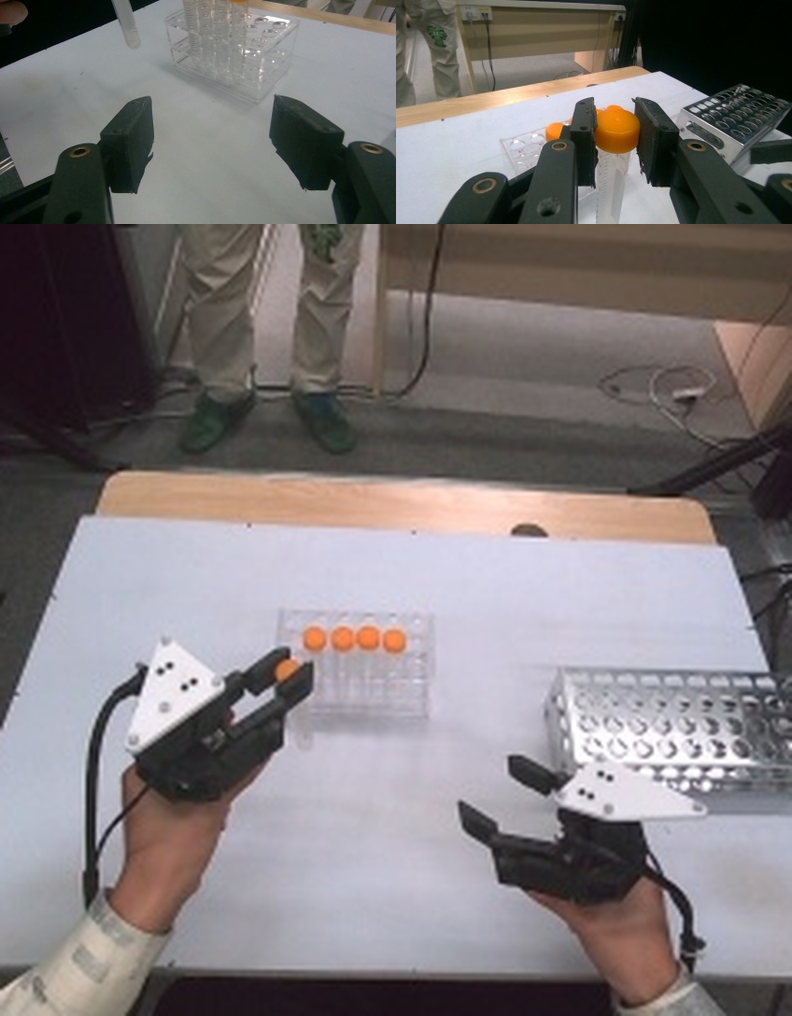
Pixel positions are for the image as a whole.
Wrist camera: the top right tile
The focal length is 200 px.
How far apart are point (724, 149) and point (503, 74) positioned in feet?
6.82

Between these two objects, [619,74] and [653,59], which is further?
[653,59]

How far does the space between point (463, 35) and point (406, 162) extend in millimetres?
1276

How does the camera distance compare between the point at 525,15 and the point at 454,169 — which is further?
the point at 525,15

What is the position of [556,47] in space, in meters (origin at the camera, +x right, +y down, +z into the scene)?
(-0.306, -0.529, 1.648)

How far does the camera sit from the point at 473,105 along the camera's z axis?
43.0cm

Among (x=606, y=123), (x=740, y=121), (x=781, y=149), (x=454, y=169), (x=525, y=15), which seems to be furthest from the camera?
(x=525, y=15)

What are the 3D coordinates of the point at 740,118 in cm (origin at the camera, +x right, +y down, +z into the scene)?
(24.3, 1.2, 33.4)

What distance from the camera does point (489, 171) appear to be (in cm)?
28.0

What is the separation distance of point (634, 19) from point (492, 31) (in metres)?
0.99

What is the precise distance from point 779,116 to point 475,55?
61.51 inches

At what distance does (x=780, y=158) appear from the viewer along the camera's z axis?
21.3 centimetres

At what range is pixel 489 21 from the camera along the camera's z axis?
4.292 feet

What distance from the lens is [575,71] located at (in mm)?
2277

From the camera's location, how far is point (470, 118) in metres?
0.37

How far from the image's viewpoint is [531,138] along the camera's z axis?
24.4cm

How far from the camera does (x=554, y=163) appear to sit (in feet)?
0.20
